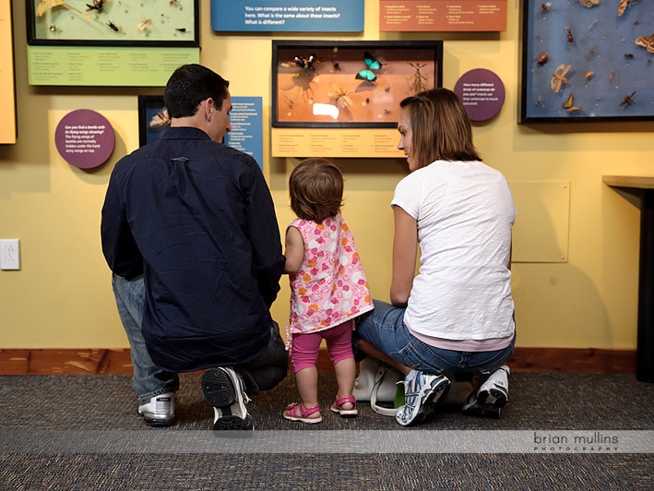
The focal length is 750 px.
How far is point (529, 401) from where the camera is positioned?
265 centimetres

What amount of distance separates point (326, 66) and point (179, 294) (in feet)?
3.84

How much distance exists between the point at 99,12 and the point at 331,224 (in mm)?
1227

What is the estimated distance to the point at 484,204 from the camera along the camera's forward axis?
2.30 m

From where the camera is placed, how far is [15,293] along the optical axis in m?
2.97

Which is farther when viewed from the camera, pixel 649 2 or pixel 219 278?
pixel 649 2

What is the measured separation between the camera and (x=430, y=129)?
2.39 metres

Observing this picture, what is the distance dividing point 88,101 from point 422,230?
1.43m

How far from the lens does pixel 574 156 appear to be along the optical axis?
2.94 meters

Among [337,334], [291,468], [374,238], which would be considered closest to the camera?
[291,468]

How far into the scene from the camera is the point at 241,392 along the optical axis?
221 cm

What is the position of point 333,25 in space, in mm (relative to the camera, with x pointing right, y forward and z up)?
(24, 2834, 833)

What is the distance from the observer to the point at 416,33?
2877 millimetres

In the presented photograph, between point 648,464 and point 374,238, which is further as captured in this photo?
point 374,238

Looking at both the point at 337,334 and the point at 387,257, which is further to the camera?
the point at 387,257

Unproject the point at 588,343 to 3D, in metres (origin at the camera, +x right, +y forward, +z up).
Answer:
(1.06, 3.03, -0.40)

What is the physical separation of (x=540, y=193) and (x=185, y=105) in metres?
1.47

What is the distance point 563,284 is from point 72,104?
2.06 meters

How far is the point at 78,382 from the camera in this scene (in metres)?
2.88

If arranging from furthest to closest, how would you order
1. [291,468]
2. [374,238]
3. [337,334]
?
1. [374,238]
2. [337,334]
3. [291,468]

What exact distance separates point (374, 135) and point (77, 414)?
57.1 inches

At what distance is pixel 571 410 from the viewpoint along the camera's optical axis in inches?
100

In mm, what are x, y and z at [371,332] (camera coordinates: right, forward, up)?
(148, 2508, -292)
